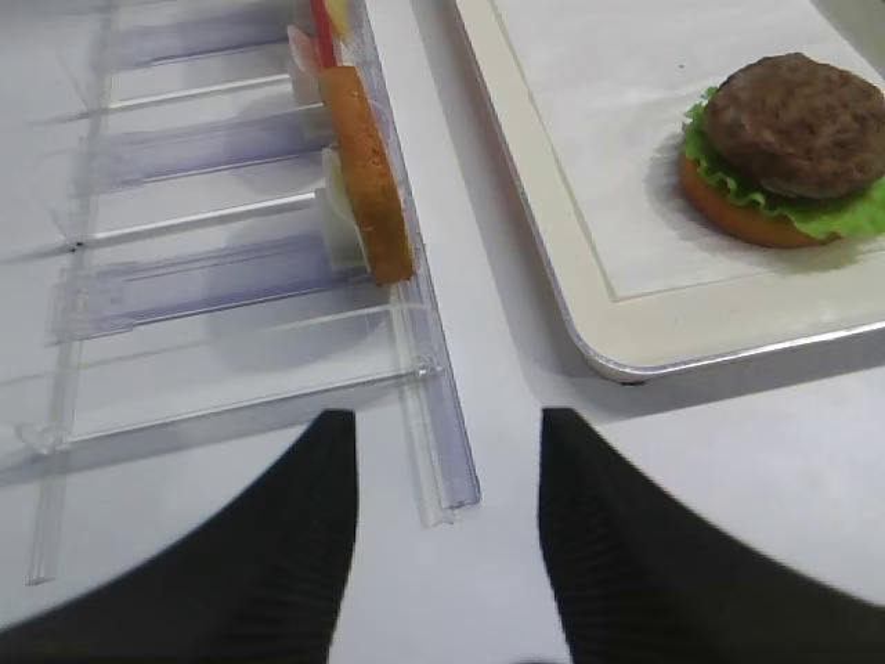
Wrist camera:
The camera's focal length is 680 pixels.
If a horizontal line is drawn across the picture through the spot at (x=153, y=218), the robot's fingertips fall below it.
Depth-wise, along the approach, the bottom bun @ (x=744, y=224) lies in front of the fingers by 0.22 m.
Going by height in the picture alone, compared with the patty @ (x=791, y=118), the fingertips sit lower.
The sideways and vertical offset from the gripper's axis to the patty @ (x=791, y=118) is 0.17 m right and 0.03 m up.
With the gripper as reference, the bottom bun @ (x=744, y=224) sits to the right.
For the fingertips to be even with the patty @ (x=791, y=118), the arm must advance 0.23 m.
